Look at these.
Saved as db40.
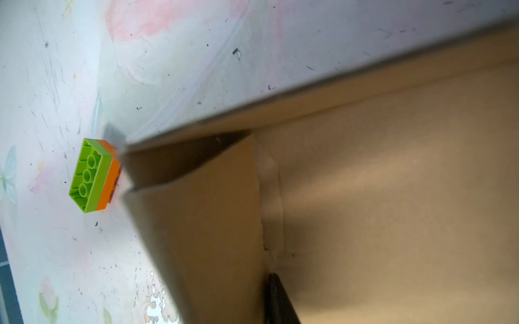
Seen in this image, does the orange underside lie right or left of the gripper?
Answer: Left.
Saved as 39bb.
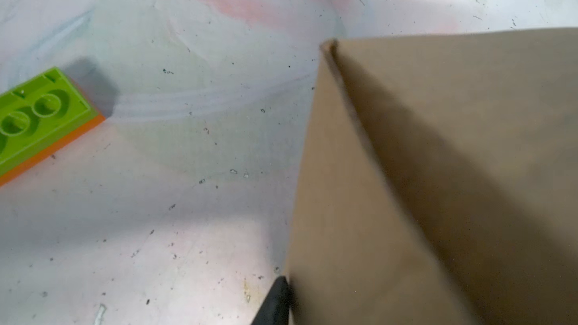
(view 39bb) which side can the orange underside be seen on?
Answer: Left.
